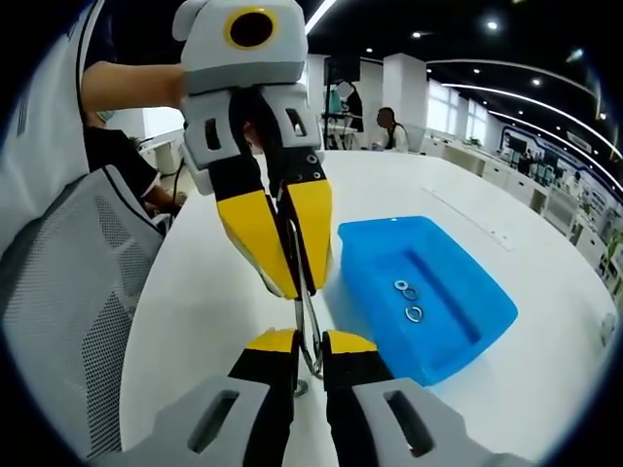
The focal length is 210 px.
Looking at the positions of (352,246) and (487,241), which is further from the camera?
(487,241)

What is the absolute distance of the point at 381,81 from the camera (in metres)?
3.509

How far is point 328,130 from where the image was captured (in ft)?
6.728

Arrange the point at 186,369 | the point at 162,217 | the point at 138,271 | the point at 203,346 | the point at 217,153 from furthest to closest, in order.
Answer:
the point at 162,217 → the point at 138,271 → the point at 203,346 → the point at 186,369 → the point at 217,153

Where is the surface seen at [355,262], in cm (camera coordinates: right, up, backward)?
(3.8, -2.1, -17.9)

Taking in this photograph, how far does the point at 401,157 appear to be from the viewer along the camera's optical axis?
2.687ft

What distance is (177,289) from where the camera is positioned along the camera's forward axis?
7.52 inches

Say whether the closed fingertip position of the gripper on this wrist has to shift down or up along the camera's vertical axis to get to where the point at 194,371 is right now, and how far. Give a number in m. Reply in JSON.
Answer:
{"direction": "down", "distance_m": 0.046}

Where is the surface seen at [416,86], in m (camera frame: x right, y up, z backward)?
(2.097, 3.100, -2.954)

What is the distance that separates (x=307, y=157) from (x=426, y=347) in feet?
0.580

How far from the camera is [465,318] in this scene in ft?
0.519

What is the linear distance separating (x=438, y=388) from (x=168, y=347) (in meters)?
0.234

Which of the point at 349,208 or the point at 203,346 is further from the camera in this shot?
the point at 349,208

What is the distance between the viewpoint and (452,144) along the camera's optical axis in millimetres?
2363

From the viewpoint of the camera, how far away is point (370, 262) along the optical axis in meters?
0.238

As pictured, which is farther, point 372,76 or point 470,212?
point 372,76

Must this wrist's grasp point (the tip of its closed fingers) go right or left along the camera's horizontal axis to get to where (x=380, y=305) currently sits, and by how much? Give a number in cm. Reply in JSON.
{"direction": "right", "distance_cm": 4.5}

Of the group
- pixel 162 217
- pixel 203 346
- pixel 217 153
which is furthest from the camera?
pixel 162 217

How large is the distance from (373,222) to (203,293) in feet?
0.650

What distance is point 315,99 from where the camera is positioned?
3.575m

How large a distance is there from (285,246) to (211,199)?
0.376 meters

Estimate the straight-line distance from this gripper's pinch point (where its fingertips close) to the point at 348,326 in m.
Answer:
0.054

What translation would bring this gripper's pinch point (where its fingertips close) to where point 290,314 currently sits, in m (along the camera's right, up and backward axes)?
(-0.025, -0.008, -0.053)

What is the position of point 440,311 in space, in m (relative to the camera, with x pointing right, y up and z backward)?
(0.130, -0.076, -0.173)

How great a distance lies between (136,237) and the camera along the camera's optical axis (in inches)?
8.82

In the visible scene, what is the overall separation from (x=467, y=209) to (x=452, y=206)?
4.8 centimetres

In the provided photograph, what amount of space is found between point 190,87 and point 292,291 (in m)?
0.129
